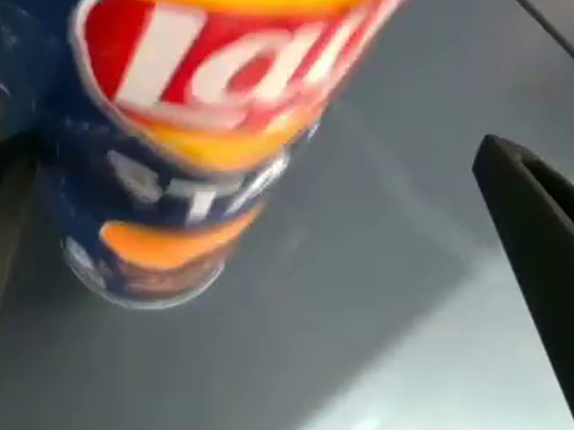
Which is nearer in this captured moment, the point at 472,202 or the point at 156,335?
the point at 156,335

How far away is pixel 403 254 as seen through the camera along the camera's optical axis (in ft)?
0.757

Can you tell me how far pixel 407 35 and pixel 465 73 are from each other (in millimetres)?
31

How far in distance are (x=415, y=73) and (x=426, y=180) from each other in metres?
0.050

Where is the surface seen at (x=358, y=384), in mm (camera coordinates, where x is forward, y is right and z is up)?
(212, 25, -60)

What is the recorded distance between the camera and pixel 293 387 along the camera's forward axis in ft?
0.675

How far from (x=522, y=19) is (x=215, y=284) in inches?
7.74

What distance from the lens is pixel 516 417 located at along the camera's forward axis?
225 mm

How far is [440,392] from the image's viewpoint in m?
0.220

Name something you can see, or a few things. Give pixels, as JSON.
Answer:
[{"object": "can", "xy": [211, 92]}]

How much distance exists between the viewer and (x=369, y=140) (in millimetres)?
241

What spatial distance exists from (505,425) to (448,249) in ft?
0.219

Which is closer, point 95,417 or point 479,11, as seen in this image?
point 95,417

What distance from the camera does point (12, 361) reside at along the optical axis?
0.181m

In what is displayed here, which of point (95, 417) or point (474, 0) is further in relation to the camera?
point (474, 0)

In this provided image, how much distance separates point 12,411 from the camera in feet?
0.584

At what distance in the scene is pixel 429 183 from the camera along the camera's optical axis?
0.243 metres

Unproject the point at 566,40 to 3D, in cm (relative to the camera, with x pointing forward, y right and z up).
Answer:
(28.5, 13.2, 8.4)
